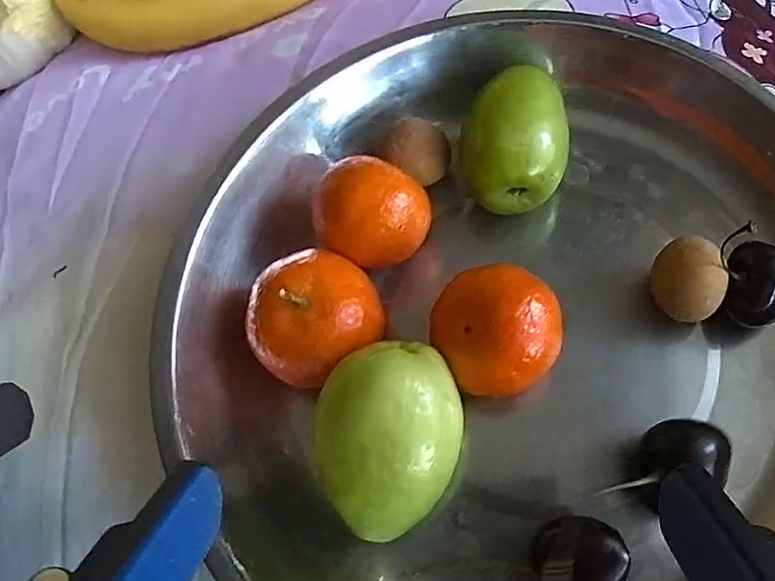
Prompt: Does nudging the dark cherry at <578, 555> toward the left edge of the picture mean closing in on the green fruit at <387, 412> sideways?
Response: Yes.

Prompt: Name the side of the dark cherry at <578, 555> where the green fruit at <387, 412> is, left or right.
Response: Left.

